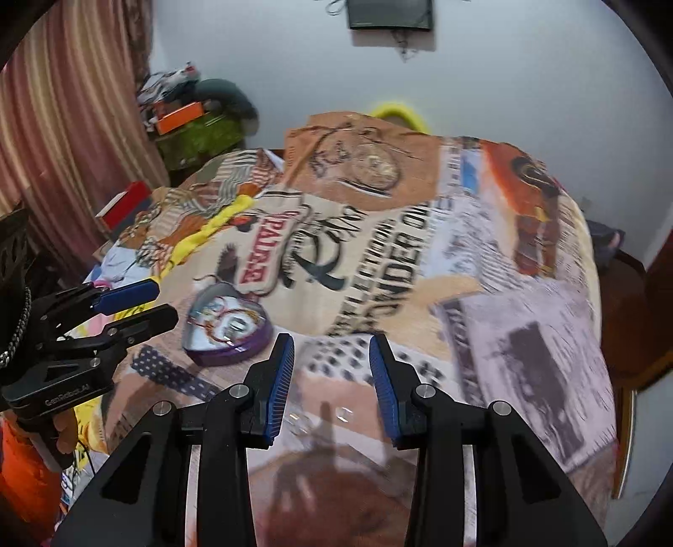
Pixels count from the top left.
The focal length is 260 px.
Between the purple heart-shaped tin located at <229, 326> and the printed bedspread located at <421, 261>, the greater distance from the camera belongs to the printed bedspread.
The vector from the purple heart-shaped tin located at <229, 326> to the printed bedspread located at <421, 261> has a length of 9.6 in.
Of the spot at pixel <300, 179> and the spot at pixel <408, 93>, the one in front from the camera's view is the spot at pixel <300, 179>.
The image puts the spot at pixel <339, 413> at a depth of 7.4 in.
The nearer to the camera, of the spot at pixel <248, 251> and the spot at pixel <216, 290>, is the spot at pixel <216, 290>.
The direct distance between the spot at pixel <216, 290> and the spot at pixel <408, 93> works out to 52.1 in.
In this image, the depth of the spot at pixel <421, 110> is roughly 42.4 in.
